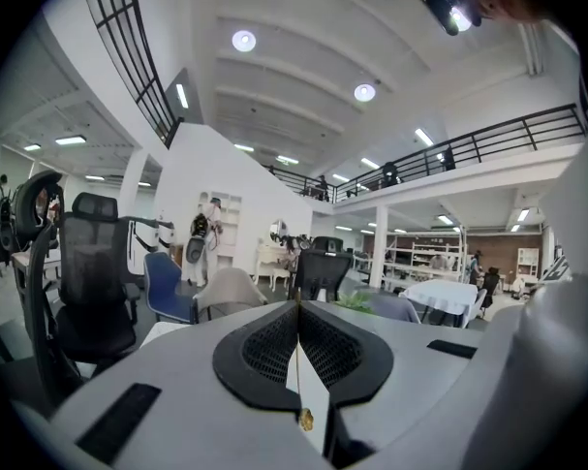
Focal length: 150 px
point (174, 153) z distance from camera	2.5 m.
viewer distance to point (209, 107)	3.6 m.
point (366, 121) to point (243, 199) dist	5.3 m.
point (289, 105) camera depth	4.2 m.
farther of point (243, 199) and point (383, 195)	Point (383, 195).
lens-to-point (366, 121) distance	4.3 m.
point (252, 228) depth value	3.2 m.
